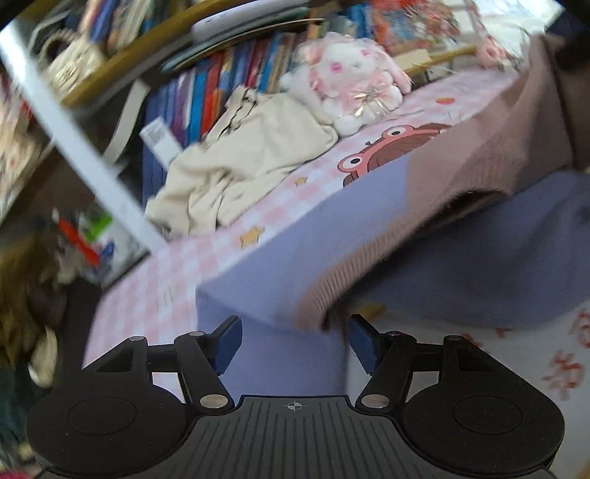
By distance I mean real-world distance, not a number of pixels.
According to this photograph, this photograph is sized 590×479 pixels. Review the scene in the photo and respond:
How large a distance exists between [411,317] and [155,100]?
52.8cm

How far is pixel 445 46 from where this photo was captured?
479 mm

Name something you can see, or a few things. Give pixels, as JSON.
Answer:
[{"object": "ribbed mauve hem", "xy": [325, 294]}, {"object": "two-tone knit sweater", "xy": [295, 235]}]

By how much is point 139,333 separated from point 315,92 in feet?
1.43

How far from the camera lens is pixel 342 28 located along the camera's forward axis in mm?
434

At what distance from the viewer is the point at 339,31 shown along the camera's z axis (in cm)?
43.6

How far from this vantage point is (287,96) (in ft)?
1.33

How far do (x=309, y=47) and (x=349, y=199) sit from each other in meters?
0.31

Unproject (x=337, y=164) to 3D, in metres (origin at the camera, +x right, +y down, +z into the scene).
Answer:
(0.058, -0.124, 0.364)

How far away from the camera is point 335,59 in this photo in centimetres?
34.4

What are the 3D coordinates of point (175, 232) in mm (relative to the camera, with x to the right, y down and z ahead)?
(-197, -37, 421)

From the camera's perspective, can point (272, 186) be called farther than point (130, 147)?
No

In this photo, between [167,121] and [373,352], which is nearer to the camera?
[373,352]

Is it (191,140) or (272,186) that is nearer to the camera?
(272,186)

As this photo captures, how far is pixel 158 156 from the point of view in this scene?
1.288 ft

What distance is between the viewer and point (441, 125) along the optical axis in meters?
0.32

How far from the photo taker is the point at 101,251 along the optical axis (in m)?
0.46

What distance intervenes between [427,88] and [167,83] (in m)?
0.51
